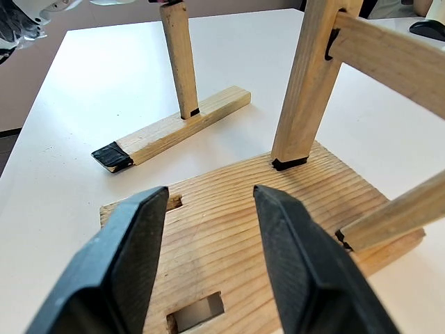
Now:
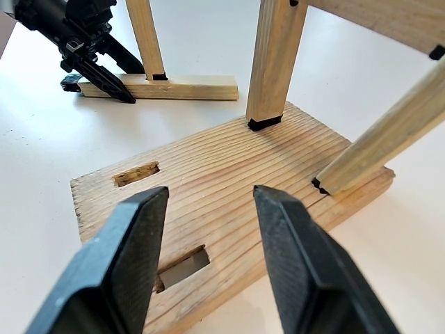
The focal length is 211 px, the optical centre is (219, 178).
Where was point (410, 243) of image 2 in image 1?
[435, 311]
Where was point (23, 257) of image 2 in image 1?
[49, 277]
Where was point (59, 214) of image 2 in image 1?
[86, 237]
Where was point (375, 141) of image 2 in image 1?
[406, 210]
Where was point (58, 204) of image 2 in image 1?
[86, 227]
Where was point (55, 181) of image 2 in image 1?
[85, 203]
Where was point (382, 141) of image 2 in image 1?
[414, 212]
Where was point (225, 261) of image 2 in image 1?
[240, 313]
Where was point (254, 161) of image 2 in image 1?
hidden
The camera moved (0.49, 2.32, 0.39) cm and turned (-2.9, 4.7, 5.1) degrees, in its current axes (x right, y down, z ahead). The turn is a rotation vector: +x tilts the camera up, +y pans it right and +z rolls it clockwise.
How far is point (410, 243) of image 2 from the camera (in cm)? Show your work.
In image 1: (435, 311)
Lens distortion: too large to triangulate
Depth by eye ≈ 14.8 cm
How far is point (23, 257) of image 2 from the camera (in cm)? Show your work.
In image 1: (49, 277)
Lens distortion: small
Without the rotation = (49, 277) rotated by (2.9, -4.7, -5.1) degrees = (33, 287)
Shift in y = 287 - 257 = 30 px
Pixels from centre = 287 - 178 = 109 px
Depth = (focal length * move down - pixels from centre * move ahead) / shift = (211 * 2.32 - 109 * 0.39) / 30 = (489.52 - 42.51) / 30 = 447.01 / 30 = 14.9 cm
